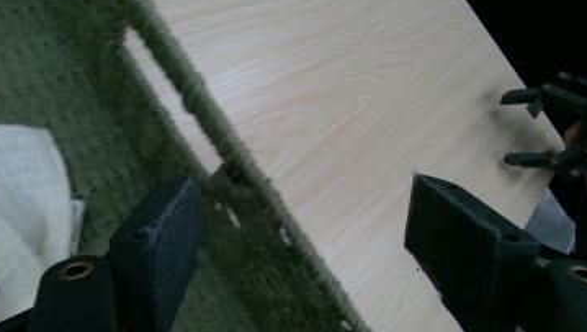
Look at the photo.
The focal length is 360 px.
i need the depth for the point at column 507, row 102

47.4 cm from the camera.

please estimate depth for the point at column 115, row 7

The point at column 115, row 7 sits about 16.4 cm away.

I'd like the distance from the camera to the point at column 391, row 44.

I'd estimate 42.9 cm.

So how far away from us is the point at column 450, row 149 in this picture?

Close to 41.9 cm.

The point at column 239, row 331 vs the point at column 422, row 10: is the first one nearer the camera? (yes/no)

Yes

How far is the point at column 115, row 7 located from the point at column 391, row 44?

Close to 33.8 cm.

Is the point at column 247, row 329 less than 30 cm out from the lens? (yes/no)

Yes

